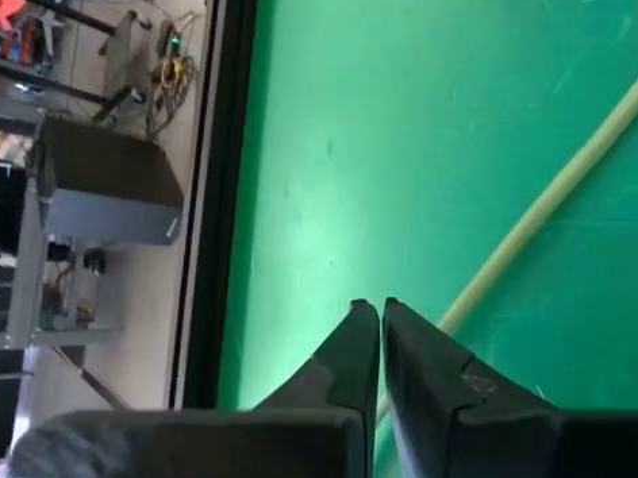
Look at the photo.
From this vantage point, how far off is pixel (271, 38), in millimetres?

~197 millimetres

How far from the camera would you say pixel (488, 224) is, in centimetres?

~10.9 centimetres

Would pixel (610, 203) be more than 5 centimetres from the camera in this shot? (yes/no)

yes

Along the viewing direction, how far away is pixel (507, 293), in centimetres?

~10.3 centimetres

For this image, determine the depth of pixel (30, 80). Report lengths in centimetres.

~272.8 centimetres

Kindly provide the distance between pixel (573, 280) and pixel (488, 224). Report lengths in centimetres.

~2.4 centimetres

